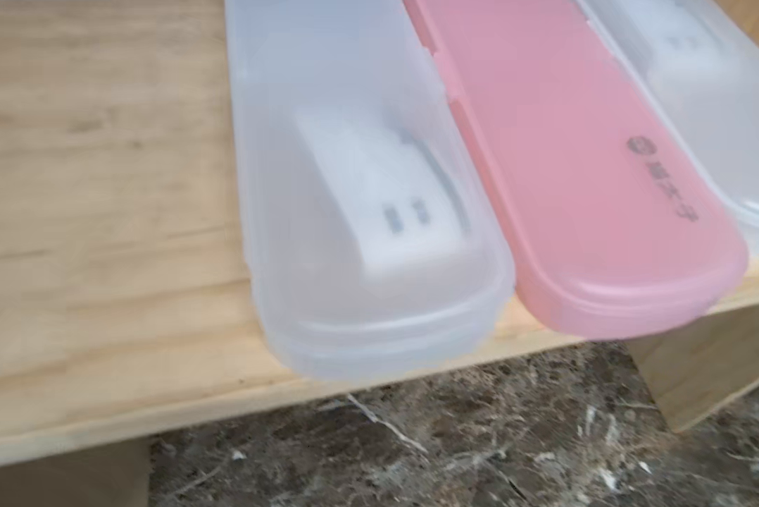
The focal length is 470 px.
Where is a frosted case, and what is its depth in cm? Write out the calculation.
Location: (357, 173)
Edges: (237, 181), (452, 117)
Apparent span = √((452 - 237)² + (181 - 117)²) = 224 px
True span ≈ 7.5 cm
Depth = focal length · true span / apparent span = 470 · 7.5 / 224 = 15.7 cm
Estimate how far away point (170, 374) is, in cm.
12.7
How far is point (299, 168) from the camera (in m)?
0.146
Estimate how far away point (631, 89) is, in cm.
18.8
